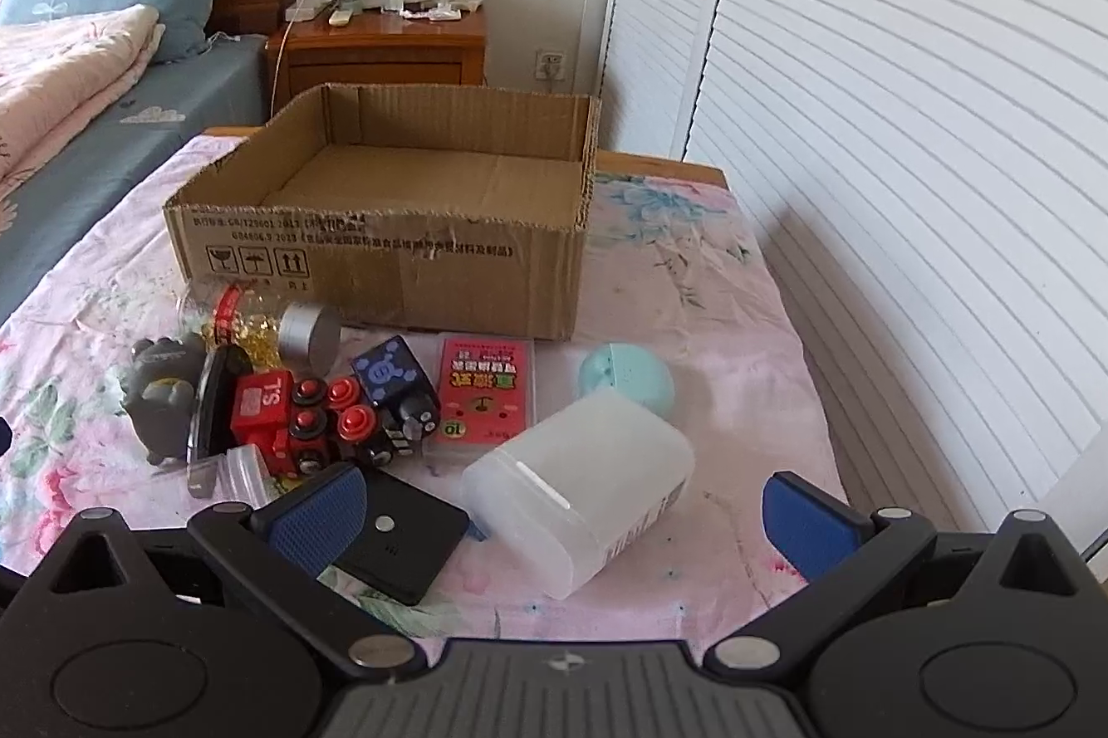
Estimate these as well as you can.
How wide does the hand have to open to take the frosted white container (cm)? No need to be exact. Tell me briefly. -> Probably around 9 centimeters.
Is the red toy train or is the open cardboard box at 389,234 the farther one from the camera? Tell me briefly. -> The open cardboard box.
Work out how far the bed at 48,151 is from the camera's viewpoint. Report lengths in cm. No need to be exact. Tell me briefly. -> About 68 centimeters.
distance from the black flat box at 401,537 to the open cardboard box at 389,234 (cm)? No need to be exact. Tell me briefly. -> Roughly 15 centimeters in a straight line.
Order the frosted white container and the wooden nightstand by distance to the camera: which is closest? Answer in a sentence. -> The frosted white container is in front.
Between the red card box at 486,400 and the black flat box at 401,537, what's closest to the camera? Answer in a sentence. -> I'd say the black flat box.
